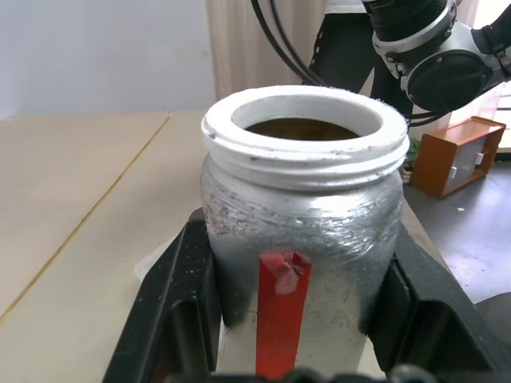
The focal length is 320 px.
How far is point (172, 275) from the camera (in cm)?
6.3
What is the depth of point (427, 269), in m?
0.066
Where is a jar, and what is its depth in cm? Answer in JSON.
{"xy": [320, 197], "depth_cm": 5.5}
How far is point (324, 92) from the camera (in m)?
0.071
